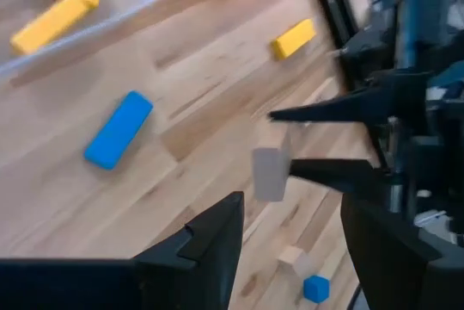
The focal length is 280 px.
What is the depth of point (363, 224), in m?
0.087
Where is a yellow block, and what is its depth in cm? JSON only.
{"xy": [51, 24], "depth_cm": 21.1}
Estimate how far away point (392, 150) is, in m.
0.180
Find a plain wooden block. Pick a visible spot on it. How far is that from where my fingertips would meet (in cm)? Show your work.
Where the fingertips would meet: at (298, 206), depth: about 11.0 cm
Plain wooden block: at (294, 258), depth: about 40.9 cm
Forward = object depth - fingertip depth = 40.9 - 11.0 = 29.9 cm
Right of the fingertips: about 2.2 cm
Down from the fingertips: about 13.0 cm
Straight-line distance = sqrt(forward^2 + right^2 + down^2) = sqrt(29.9^2 + 2.2^2 + 13.0^2) = 32.7 cm
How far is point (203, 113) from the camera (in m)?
0.338
